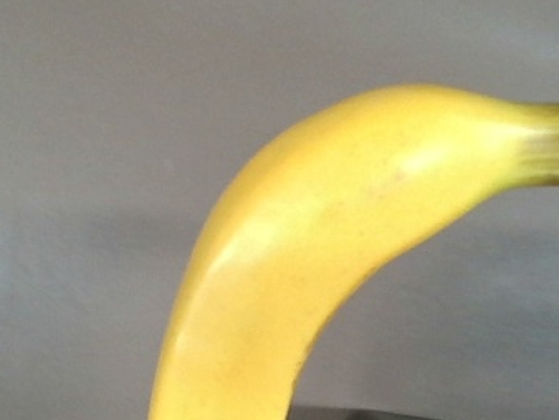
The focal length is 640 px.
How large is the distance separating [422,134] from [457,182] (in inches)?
0.50

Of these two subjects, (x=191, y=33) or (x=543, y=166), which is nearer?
(x=543, y=166)

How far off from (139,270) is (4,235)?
8.1 centimetres

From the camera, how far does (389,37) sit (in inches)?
14.97

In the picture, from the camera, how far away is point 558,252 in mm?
367

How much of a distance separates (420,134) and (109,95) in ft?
0.895

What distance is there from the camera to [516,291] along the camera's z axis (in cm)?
36.4

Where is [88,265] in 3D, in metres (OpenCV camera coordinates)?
(-0.109, 0.032, 0.361)

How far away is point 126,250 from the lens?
36.2 centimetres

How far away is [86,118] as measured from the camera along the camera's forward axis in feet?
1.219

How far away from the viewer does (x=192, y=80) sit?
37.5cm

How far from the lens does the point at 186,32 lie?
379 millimetres

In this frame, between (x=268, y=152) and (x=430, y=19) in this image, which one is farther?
(x=430, y=19)

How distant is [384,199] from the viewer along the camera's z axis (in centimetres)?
13.5

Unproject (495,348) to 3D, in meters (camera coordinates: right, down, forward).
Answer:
(0.121, 0.078, 0.359)

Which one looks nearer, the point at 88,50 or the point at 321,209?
the point at 321,209

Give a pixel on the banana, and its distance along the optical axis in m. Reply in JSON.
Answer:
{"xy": [277, 285], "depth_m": 0.135}
